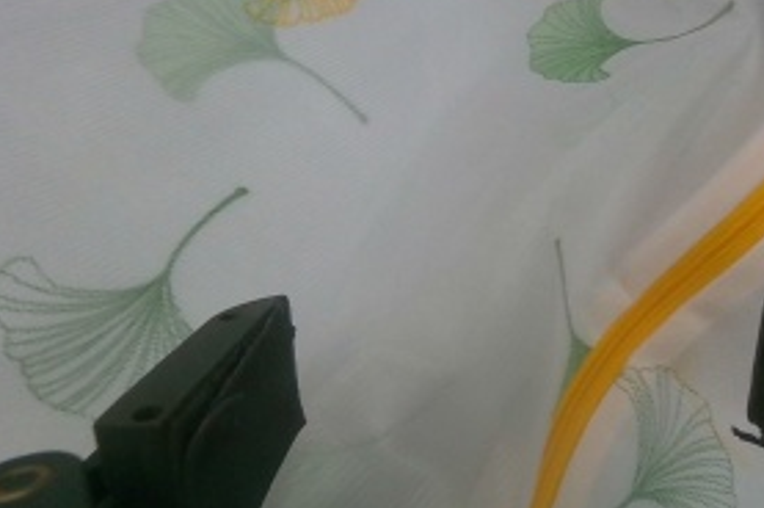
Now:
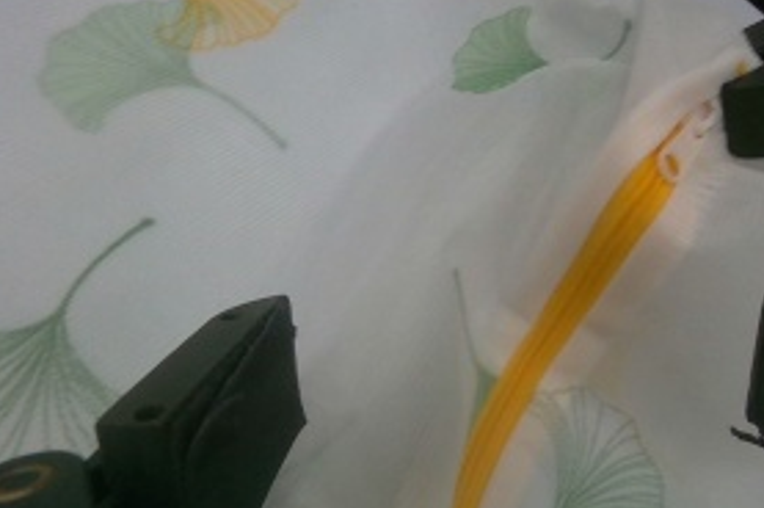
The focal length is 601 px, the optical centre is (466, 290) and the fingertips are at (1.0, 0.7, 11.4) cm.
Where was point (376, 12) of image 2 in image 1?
out of view
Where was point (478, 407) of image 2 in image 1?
[570, 375]
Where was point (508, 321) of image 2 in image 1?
[611, 294]
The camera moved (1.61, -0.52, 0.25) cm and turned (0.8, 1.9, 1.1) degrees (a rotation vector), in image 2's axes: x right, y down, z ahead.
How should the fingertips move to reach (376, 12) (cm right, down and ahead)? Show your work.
In image 1: out of view, so can't triangulate
Depth by eye ≈ 19.7 cm
Right of the camera = (x − centre x) × depth ÷ focal length = (376 − 466) × 19.7 ÷ 601 = -3.0 cm
Down from the camera = (y − centre y) × depth ÷ focal length = (12 − 290) × 19.7 ÷ 601 = -9.1 cm
Offset = (right, down, depth) − fingertips = (-3.0, -9.1, 19.7) − (1.0, 0.7, 11.4) = (-4.0, -9.8, 8.3) cm
If I closed now, would that point be between the fingertips? no
